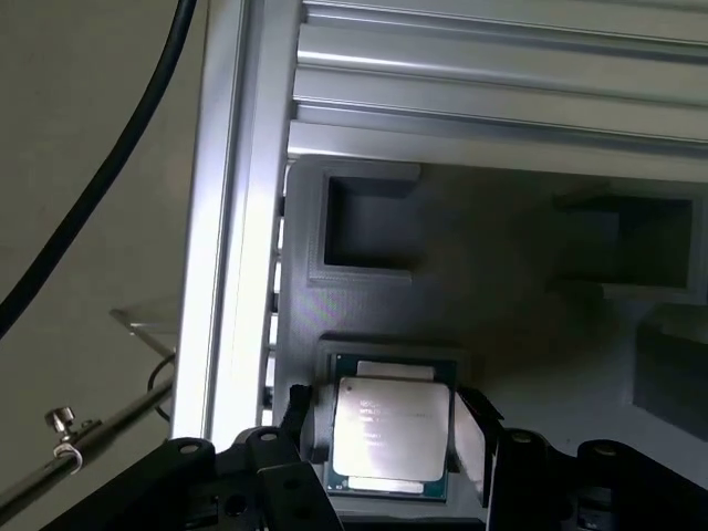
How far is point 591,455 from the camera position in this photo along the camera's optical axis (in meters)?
0.10

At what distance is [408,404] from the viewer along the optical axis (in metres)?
0.16

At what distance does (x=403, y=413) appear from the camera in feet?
0.53

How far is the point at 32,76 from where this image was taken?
1.06m

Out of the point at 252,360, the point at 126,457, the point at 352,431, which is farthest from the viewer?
the point at 126,457

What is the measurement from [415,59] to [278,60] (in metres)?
0.06

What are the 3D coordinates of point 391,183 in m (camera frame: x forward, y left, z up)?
(0.142, -0.012, 0.028)

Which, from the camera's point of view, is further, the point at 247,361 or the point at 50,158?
the point at 50,158

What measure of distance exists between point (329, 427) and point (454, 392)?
0.165ft

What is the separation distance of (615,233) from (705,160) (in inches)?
2.03

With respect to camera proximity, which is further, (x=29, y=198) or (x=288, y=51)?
(x=29, y=198)

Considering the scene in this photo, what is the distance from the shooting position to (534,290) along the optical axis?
0.568 feet

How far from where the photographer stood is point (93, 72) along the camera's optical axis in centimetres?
105.8

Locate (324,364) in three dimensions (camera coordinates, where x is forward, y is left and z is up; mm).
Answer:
(168, 11, -36)

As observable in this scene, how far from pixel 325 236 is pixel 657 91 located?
0.503ft

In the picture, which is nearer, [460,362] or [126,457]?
[460,362]

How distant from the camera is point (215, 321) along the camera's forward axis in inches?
7.19

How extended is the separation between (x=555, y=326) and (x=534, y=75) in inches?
4.05

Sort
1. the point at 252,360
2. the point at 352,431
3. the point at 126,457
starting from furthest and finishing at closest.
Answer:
1. the point at 126,457
2. the point at 252,360
3. the point at 352,431

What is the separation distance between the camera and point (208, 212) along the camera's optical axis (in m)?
0.18

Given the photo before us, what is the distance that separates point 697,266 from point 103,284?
1176 millimetres

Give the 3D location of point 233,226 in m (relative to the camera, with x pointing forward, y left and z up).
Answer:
(0.183, 0.050, 0.019)

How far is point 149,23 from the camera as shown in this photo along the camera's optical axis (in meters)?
1.05
